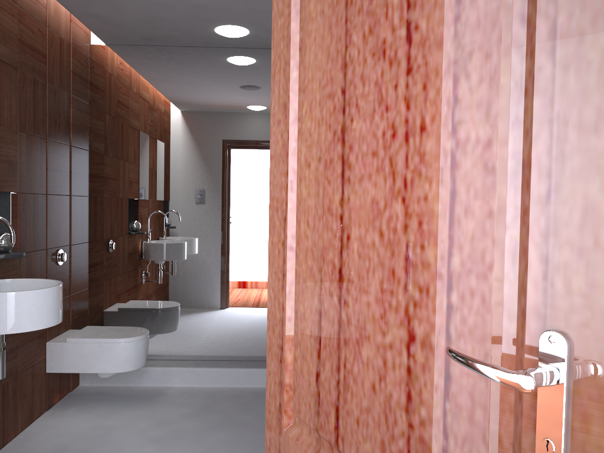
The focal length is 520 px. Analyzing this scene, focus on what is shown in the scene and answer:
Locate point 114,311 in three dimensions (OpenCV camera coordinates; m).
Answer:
(-1.32, 0.60, 3.66)

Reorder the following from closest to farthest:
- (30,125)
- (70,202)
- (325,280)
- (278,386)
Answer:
(325,280), (278,386), (30,125), (70,202)

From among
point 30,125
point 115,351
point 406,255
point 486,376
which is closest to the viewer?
point 486,376

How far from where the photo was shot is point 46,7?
2.98m

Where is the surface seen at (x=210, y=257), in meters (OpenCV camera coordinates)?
(-0.64, 0.22, 3.67)

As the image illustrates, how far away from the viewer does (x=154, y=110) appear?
11.9 feet

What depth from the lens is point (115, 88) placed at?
3607 mm

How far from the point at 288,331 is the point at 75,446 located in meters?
2.24

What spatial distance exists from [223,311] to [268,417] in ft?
9.02

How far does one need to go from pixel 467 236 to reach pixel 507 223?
0.16 ft

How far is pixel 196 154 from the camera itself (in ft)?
11.9

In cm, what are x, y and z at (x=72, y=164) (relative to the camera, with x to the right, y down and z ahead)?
(-147, -40, 334)

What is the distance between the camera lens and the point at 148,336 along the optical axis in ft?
10.6

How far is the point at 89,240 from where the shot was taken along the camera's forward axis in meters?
3.65

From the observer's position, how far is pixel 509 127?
49 cm

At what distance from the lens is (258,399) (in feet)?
10.9

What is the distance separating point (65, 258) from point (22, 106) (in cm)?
94

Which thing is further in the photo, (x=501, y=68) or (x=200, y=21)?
(x=200, y=21)

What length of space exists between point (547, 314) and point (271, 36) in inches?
128

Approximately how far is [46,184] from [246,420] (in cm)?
178

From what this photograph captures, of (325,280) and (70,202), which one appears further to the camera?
(70,202)

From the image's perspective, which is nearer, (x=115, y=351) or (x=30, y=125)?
(x=30, y=125)

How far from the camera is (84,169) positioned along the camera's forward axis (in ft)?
11.6
